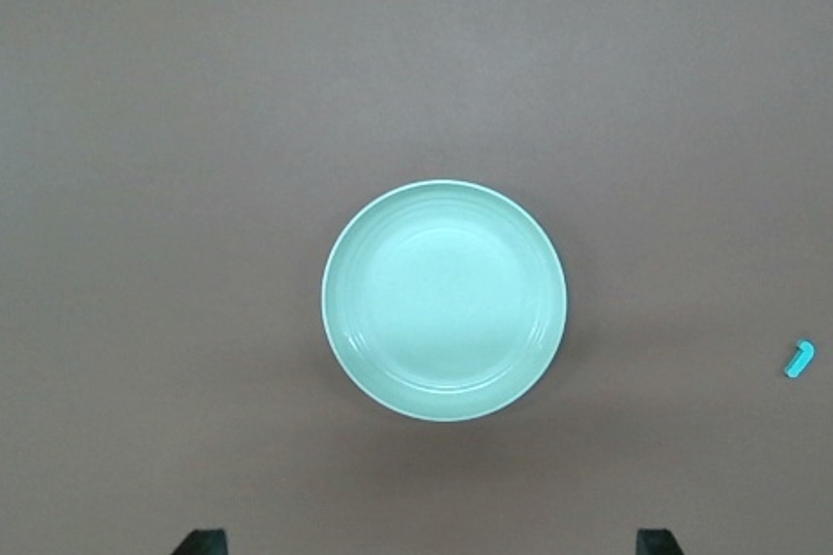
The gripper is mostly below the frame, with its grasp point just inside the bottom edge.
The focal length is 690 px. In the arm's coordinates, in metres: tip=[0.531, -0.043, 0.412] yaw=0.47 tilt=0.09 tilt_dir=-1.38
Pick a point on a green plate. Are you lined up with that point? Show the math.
Green plate: pixel (445, 285)
Where the gripper would land: (477, 272)
Error right in the picture: about -0.026 m
Error up in the picture: about -0.011 m
Picture right, in the arm's axes = (cos(yaw), sin(yaw)) = (cos(0.47), sin(0.47)) = (0.892, 0.453)
Picture up, in the arm's axes = (-sin(yaw), cos(yaw)) = (-0.453, 0.892)
Move = error right * picture right + error up * picture up = -0.026 * (0.892, 0.453) + (-0.011) * (-0.453, 0.892) = (-0.018, -0.022) m
Target = tip + move = (0.531, -0.043) + (-0.018, -0.022) = (0.513, -0.065) m
Distance to move = sqrt((-0.018)^2 + (-0.022)^2) = 0.028 m
Lined up (within 0.02 m)? 0.028 >= 0.02, so no
